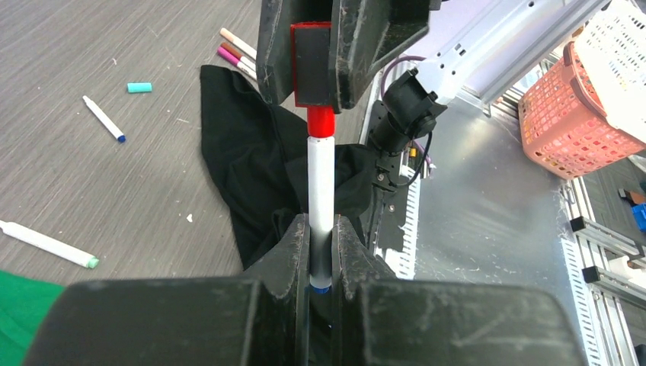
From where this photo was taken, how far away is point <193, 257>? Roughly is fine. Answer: 0.39 m
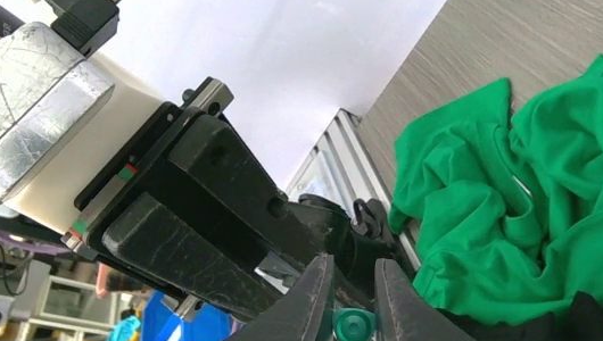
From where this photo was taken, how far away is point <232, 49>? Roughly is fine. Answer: 0.67 m
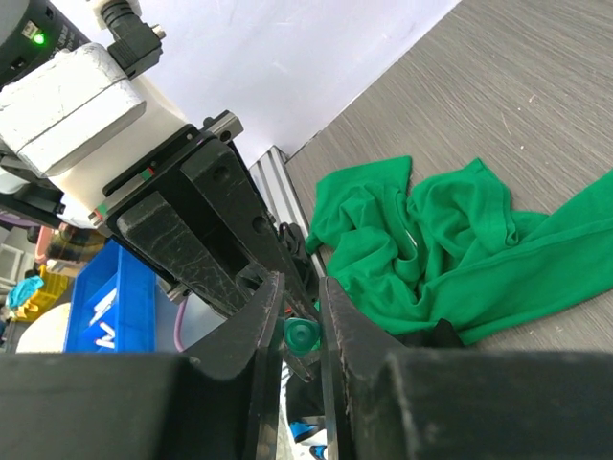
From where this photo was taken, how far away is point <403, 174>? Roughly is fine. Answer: 0.55 m
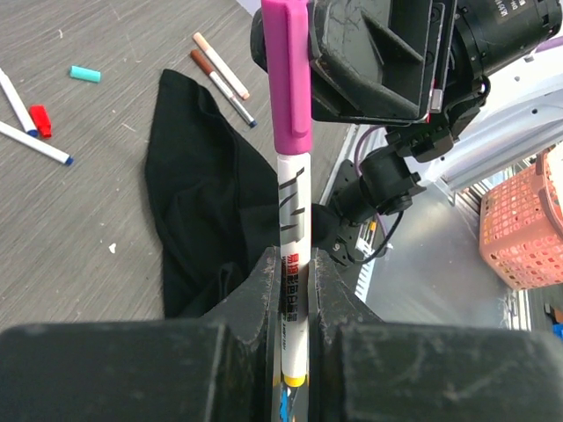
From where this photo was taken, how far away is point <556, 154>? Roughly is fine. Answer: 0.79 m
